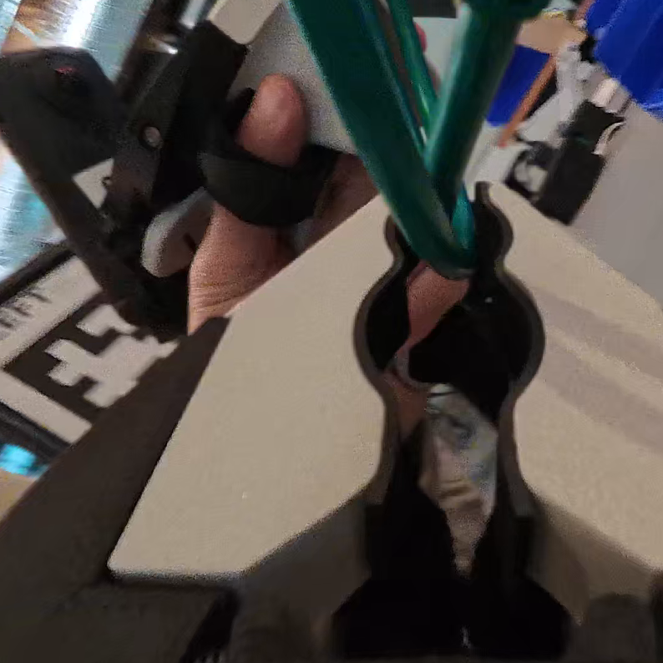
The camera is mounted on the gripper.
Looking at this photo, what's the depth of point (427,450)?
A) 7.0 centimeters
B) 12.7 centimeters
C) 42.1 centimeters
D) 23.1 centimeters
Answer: D)
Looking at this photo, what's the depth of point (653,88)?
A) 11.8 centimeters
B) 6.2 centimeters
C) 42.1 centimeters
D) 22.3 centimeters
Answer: C)
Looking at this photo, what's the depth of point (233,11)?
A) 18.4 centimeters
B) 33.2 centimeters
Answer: A)
